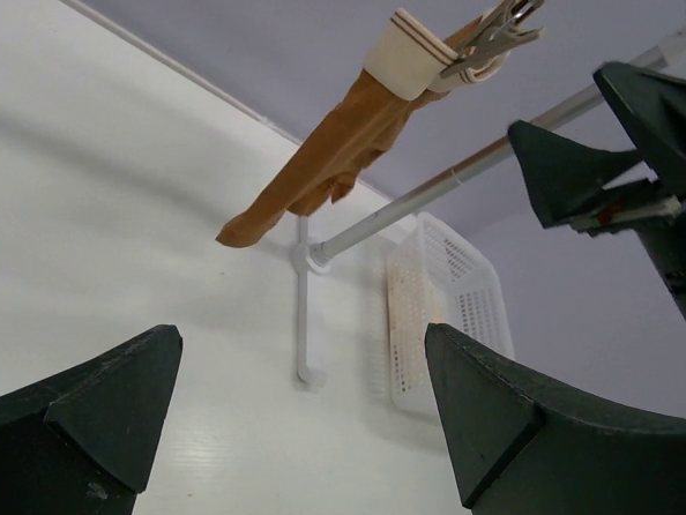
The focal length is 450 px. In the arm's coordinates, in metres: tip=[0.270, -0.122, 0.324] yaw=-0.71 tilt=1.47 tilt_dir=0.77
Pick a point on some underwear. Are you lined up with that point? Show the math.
Underwear: at (328, 150)
Spot straight below the gripper: (30, 460)
Offset right in the image ≈ 0.068 m
Offset up in the image ≈ 0.180 m
Image right, in the arm's axes = (cos(yaw), sin(yaw)) = (cos(-0.71), sin(-0.71)) = (0.758, -0.652)
Image up, in the arm's axes = (-sin(yaw), cos(yaw)) = (0.652, 0.758)
Move = offset right × image right + offset up × image up = 0.068 × (0.758, -0.652) + 0.180 × (0.652, 0.758) = (0.169, 0.092) m
Goal = tip + move = (0.270, -0.122) + (0.169, 0.092) = (0.439, -0.030) m
Distance to move = √(0.169² + 0.092²) = 0.192 m
Lined up (within 0.02 m)? 0.192 ≥ 0.02, so no
